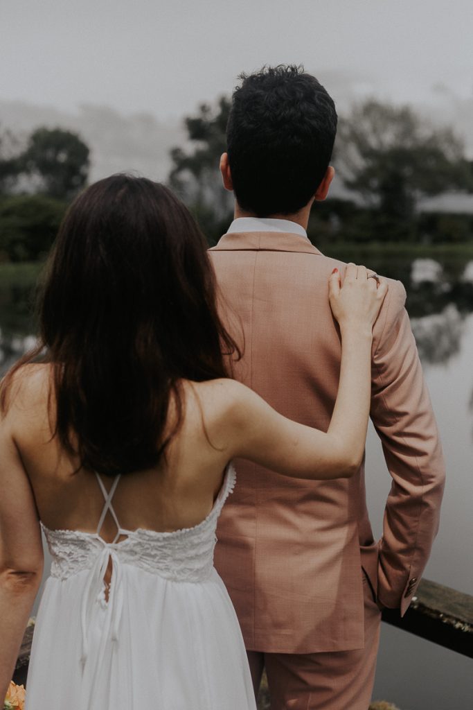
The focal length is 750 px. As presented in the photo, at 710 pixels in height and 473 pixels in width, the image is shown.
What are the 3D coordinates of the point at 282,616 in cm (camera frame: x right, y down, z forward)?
(10, 54, 156)

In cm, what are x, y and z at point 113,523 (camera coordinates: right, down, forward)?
(-20, 28, 124)

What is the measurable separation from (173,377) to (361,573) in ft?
2.45

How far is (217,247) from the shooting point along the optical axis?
162 centimetres

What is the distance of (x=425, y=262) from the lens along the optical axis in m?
53.3

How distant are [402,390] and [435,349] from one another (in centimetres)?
1935

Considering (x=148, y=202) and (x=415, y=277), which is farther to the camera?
(x=415, y=277)

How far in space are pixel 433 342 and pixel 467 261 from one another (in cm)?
3474

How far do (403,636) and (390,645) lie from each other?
0.20 meters

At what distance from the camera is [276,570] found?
155cm

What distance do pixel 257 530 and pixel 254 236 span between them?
609mm

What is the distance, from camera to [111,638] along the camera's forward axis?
4.12 feet

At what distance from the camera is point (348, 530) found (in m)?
1.58

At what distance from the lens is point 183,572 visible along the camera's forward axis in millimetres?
1299

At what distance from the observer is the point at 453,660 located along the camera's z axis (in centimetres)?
513

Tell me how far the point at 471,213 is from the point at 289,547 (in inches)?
2080

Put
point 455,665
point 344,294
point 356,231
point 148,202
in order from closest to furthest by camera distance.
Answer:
point 148,202
point 344,294
point 455,665
point 356,231

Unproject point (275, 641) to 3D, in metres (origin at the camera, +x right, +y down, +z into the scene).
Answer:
(0.08, 0.60, 1.57)

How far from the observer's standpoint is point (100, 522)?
1225mm

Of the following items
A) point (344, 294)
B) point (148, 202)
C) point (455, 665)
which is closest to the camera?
point (148, 202)

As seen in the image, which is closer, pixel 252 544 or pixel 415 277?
pixel 252 544

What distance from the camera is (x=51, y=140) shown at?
171ft

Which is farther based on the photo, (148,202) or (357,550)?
(357,550)
